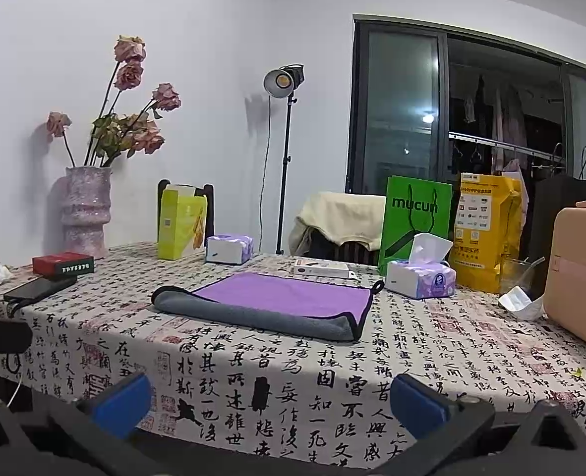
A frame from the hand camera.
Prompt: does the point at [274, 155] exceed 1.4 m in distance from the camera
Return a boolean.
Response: true

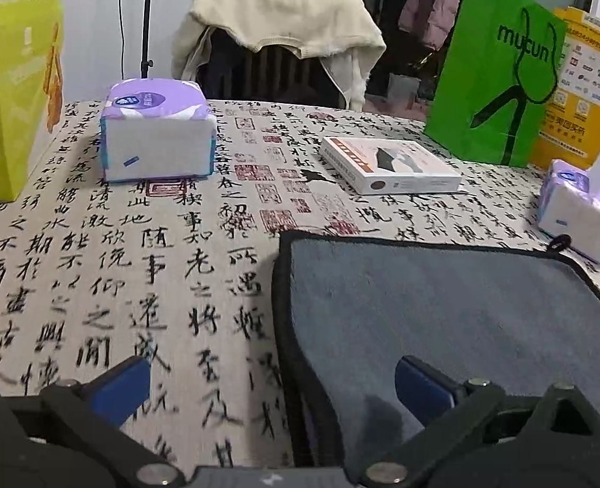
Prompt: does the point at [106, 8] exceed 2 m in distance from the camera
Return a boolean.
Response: false

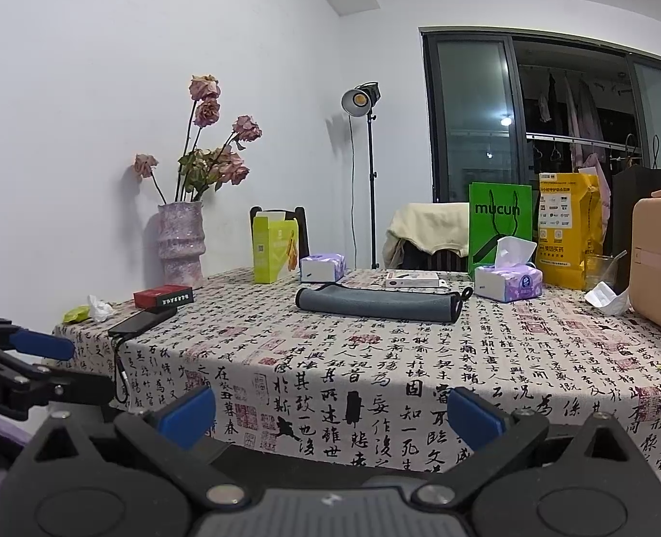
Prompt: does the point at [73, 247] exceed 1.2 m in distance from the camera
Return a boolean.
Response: false

